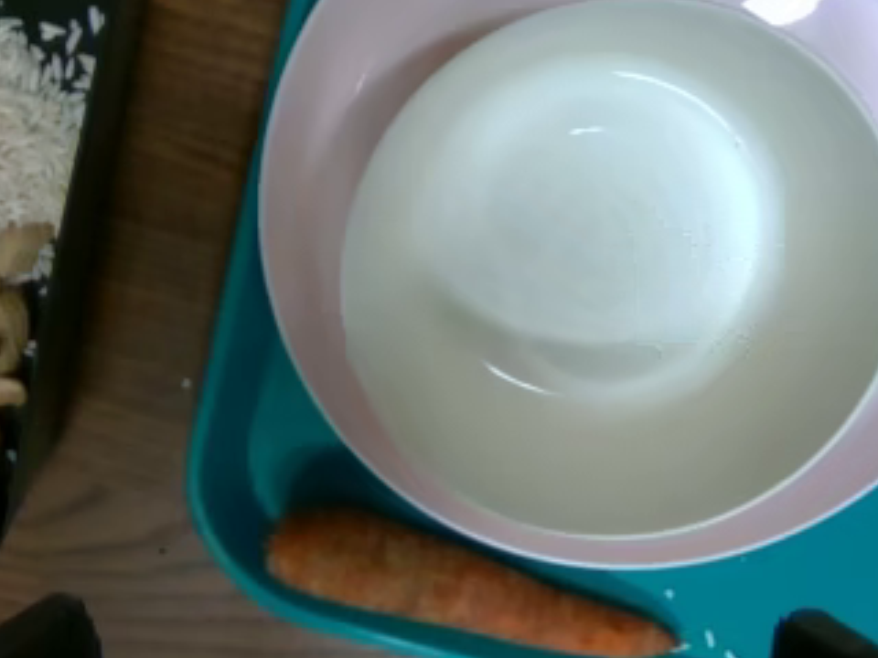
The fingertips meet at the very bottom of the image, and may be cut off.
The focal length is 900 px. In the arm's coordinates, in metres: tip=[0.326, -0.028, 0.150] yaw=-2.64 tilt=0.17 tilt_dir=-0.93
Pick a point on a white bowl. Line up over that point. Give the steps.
White bowl: at (654, 245)
Where the gripper would land: (448, 299)
Offset right in the picture ≈ 0.055 m
Offset up in the picture ≈ 0.014 m
Picture right, in the arm's axes = (cos(yaw), sin(yaw)) = (cos(-2.64), sin(-2.64)) = (-0.877, -0.481)
Picture up, in the arm's axes = (-sin(yaw), cos(yaw)) = (0.481, -0.877)
Move = offset right * picture right + offset up * picture up = 0.055 * (-0.877, -0.481) + 0.014 * (0.481, -0.877) = (-0.042, -0.039) m
Target = tip + move = (0.326, -0.028) + (-0.042, -0.039) = (0.284, -0.067) m
Length of the move = sqrt((-0.042)^2 + (-0.039)^2) = 0.057 m
Lined up already (within 0.02 m)? 0.057 >= 0.02, so no
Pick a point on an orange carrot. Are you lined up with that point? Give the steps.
Orange carrot: at (476, 588)
Where the gripper would land: (448, 299)
Offset right in the picture ≈ 0.009 m
Offset up in the picture ≈ -0.080 m
Picture right, in the arm's axes = (cos(yaw), sin(yaw)) = (cos(-2.64), sin(-2.64)) = (-0.877, -0.481)
Picture up, in the arm's axes = (-sin(yaw), cos(yaw)) = (0.481, -0.877)
Move = offset right * picture right + offset up * picture up = 0.009 * (-0.877, -0.481) + (-0.080) * (0.481, -0.877) = (-0.046, 0.066) m
Target = tip + move = (0.326, -0.028) + (-0.046, 0.066) = (0.280, 0.038) m
Length of the move = sqrt((-0.046)^2 + 0.066^2) = 0.080 m
Lined up (within 0.02 m)? 0.080 >= 0.02, so no
